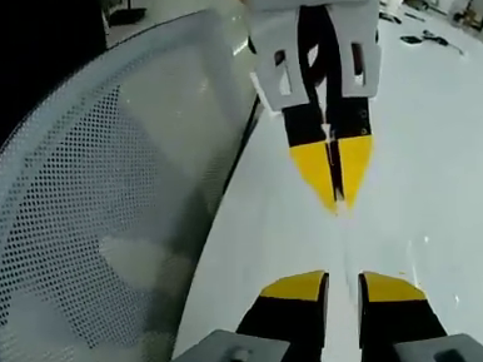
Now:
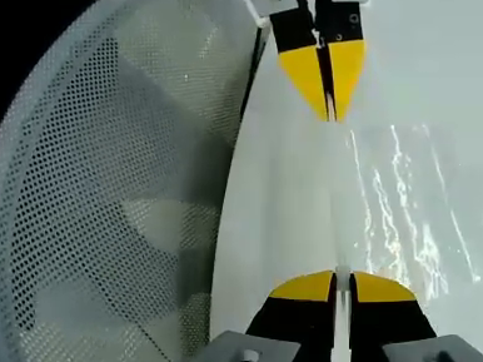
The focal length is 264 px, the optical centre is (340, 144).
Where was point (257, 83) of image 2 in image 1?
[244, 154]
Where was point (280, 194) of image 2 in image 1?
[249, 265]
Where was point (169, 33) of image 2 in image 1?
[173, 88]
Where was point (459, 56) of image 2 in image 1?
[440, 152]
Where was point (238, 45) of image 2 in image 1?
[233, 112]
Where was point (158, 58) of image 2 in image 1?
[158, 111]
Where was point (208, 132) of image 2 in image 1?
[192, 191]
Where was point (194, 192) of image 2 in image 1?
[173, 241]
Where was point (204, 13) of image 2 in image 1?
[208, 74]
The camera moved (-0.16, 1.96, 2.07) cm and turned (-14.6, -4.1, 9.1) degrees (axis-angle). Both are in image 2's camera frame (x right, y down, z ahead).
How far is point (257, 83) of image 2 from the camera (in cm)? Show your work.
Same point in image 1: (244, 154)
Lens distortion: too large to triangulate
Depth ≈ 27.1 cm
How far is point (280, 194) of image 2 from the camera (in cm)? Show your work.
Same point in image 1: (249, 265)
Lens distortion: too large to triangulate
Depth ≈ 21.1 cm
